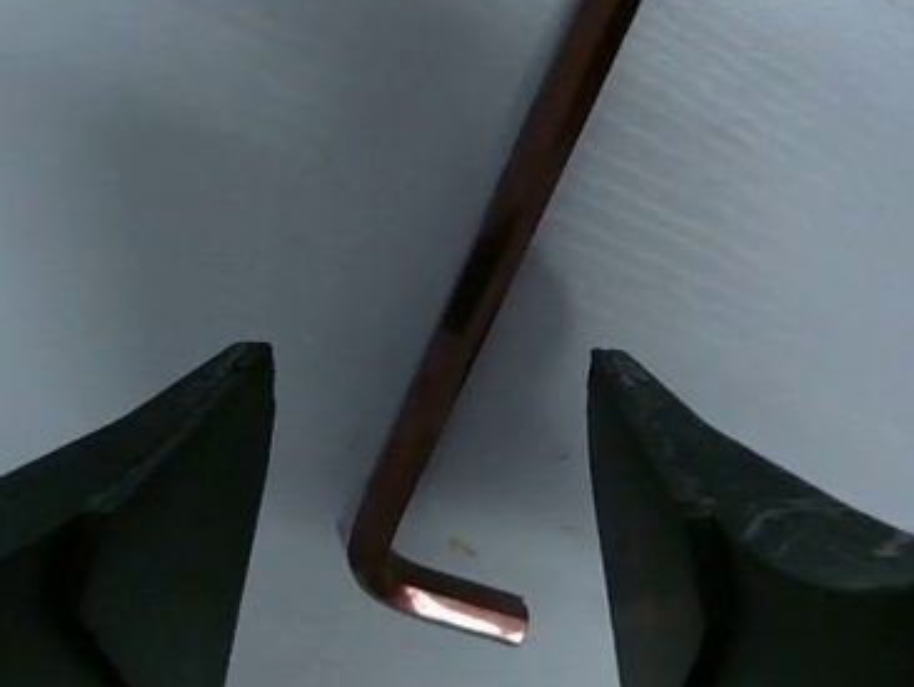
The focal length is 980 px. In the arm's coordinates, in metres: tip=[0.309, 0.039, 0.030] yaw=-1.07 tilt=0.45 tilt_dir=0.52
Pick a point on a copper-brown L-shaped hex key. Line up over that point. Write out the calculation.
Copper-brown L-shaped hex key: at (425, 593)
Where the gripper would land: (431, 313)
Error right in the image ≈ -0.003 m
Error up in the image ≈ -0.063 m
Image right, in the arm's axes = (cos(yaw), sin(yaw)) = (cos(-1.07), sin(-1.07)) = (0.480, -0.877)
Image up, in the arm's axes = (-sin(yaw), cos(yaw)) = (0.877, 0.480)
Move = error right · image right + error up · image up = -0.003 · (0.480, -0.877) + (-0.063) · (0.877, 0.480) = (-0.057, -0.028) m
Target = tip + move = (0.309, 0.039) + (-0.057, -0.028) = (0.252, 0.011) m
Distance to move = √((-0.057)² + (-0.028)²) = 0.064 m
Lined up before the move (within 0.02 m)? 0.064 ≥ 0.02, so no
